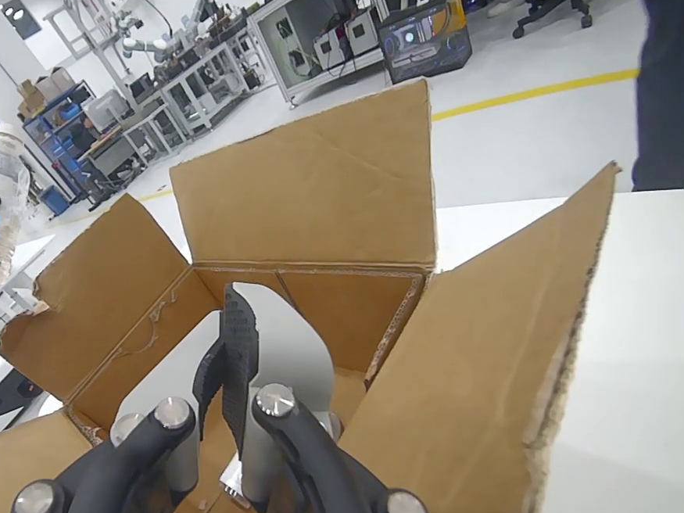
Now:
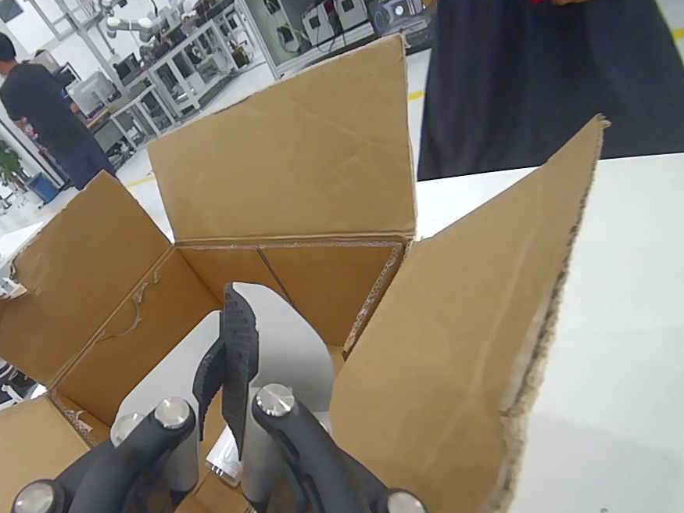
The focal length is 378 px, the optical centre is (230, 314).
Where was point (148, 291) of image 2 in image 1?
[165, 310]
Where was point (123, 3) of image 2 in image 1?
[139, 24]
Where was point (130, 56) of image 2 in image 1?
[144, 76]
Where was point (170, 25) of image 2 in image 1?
[184, 46]
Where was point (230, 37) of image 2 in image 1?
[242, 60]
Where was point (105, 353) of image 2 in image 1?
[121, 370]
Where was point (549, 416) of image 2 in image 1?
[563, 446]
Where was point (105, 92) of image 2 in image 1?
[119, 110]
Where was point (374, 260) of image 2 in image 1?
[395, 290]
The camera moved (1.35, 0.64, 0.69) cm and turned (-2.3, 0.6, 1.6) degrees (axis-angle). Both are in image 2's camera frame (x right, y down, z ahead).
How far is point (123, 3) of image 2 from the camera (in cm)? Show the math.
Match in image 1: (139, 24)
Lens distortion: too large to triangulate
Depth by eye: about 452.4 cm
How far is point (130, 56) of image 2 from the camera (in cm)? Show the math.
Match in image 1: (144, 76)
Lens distortion: too large to triangulate
Depth by eye: about 470.1 cm
